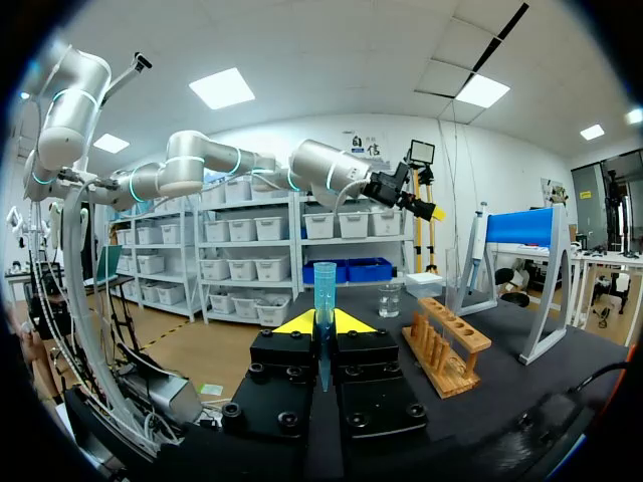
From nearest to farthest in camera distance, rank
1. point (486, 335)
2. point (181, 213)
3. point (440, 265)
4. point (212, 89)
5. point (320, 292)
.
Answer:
point (320, 292)
point (486, 335)
point (212, 89)
point (181, 213)
point (440, 265)

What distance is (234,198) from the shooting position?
2.097 meters

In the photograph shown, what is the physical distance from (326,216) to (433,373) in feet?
5.797

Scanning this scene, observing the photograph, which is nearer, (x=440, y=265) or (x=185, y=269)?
(x=185, y=269)

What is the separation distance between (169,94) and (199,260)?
6.695 feet

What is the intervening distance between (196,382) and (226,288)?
4.751 feet

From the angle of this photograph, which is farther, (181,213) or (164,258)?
(164,258)

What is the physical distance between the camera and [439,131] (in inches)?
97.86

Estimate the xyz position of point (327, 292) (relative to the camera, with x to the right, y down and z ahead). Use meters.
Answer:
(0.001, 0.030, 0.106)

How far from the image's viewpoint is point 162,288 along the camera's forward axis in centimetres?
218.4

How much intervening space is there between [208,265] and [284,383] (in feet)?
7.847

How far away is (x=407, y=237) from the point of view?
194.8 cm

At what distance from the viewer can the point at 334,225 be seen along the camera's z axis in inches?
80.64

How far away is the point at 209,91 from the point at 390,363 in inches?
104.27

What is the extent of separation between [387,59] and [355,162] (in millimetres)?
1920

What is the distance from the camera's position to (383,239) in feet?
6.343

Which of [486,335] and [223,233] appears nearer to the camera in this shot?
[486,335]

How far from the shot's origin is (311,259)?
8.401 feet

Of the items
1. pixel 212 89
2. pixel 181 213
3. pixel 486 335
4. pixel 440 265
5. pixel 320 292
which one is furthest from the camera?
pixel 440 265

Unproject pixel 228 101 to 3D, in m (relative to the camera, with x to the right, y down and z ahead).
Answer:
(-1.161, -1.584, 1.974)

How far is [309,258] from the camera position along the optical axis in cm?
256.2

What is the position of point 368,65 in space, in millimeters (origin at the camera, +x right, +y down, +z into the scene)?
(425, -1696, 1600)

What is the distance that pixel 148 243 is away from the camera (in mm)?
2137
